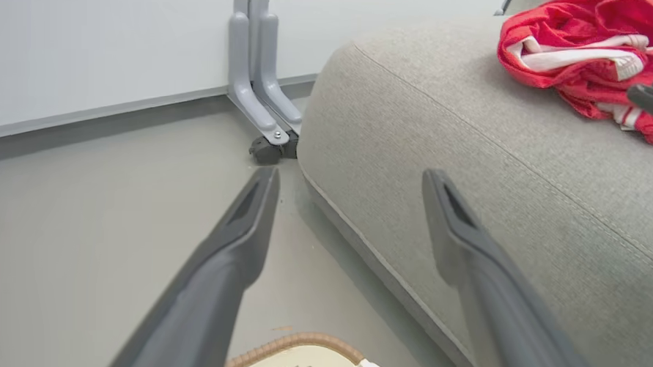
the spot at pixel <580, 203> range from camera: 0.30m
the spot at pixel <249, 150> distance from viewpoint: 0.71m
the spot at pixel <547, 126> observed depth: 0.34m
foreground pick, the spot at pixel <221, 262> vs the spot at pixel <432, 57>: the spot at pixel <221, 262>
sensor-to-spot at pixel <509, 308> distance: 0.06m
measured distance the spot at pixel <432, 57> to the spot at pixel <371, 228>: 0.23m
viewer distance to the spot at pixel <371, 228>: 0.47m
